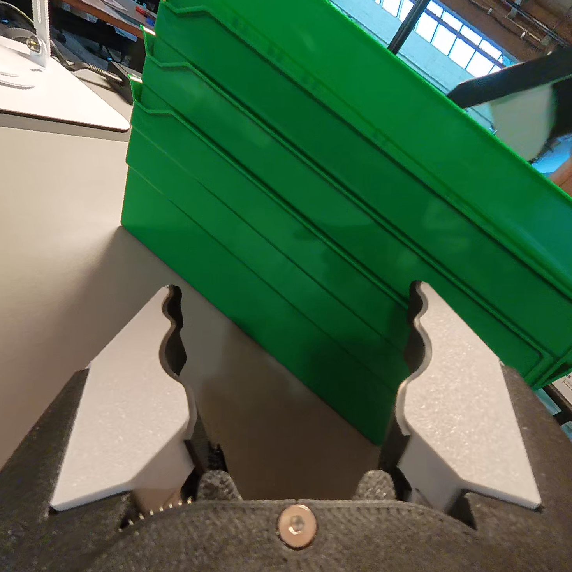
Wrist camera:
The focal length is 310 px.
Which sits closer to the camera, the pale grey tabletop located at (3,203) or pixel (396,100), in this frame?
Answer: pixel (396,100)
Which object has the greater depth, pixel (561,380) or pixel (280,192)?
Answer: pixel (561,380)
Depth reading at pixel (370,320) (centimetres)? No need to be exact. Don't use digits.
Answer: nineteen centimetres
how far away is the pale grey tabletop located at (3,203) from pixel (366,172)
In centimetres, please. No need to be exact. Don't use digits.
Answer: twenty-three centimetres
For pixel (366,172) and pixel (160,444), which is farther from the camera?
Answer: pixel (366,172)
depth from camera for pixel (497,262)
In centimetres, please. No need to be exact. Don't use digits.
Answer: fifteen centimetres
Straight-line distance, pixel (561,380) to pixel (280,192) (centimetres)? No need to be exact. Don't use digits.
Answer: ninety centimetres
Distance, pixel (370,320) to pixel (396,100) (centimetres)? No need to be exact. Don't use digits.
Answer: eleven centimetres
